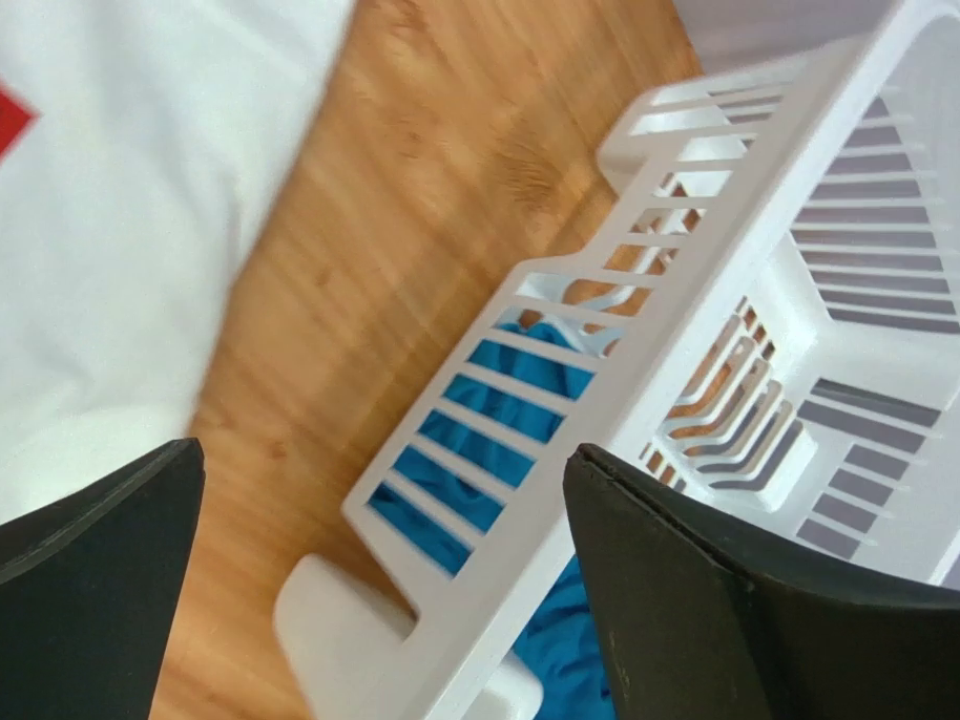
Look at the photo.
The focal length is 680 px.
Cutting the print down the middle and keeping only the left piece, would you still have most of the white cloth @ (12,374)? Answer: yes
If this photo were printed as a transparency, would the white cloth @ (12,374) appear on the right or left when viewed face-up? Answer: left
